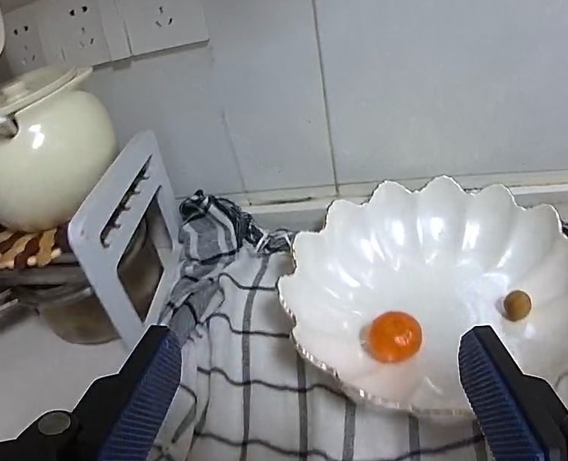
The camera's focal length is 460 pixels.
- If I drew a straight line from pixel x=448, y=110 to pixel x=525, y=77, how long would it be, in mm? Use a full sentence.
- Measured point to point, pixel x=448, y=110 and pixel x=525, y=77 are 91 mm apart.
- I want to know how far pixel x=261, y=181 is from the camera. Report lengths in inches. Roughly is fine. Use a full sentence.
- The range from the camera to pixel x=261, y=181 is 21 in.
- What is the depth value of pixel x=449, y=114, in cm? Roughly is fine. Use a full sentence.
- The camera sees pixel x=449, y=114 at a depth of 45 cm.
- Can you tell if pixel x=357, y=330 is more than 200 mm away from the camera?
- Yes.
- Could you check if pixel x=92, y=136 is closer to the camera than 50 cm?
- Yes.
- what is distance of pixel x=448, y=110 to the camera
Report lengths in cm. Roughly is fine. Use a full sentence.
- The z-distance from the camera to pixel x=448, y=110 is 44 cm.
